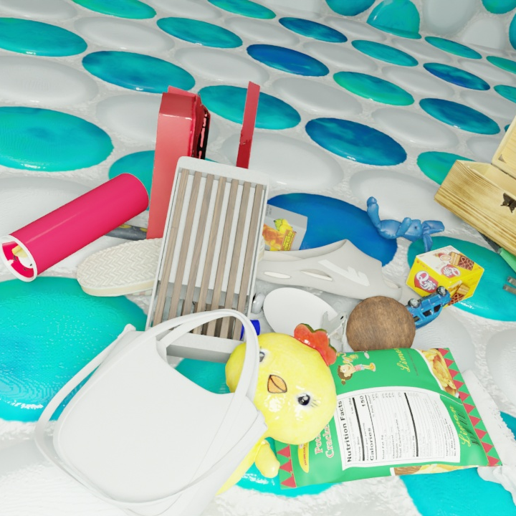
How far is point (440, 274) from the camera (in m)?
1.123
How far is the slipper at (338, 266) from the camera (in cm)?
104.9
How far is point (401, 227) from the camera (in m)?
1.224
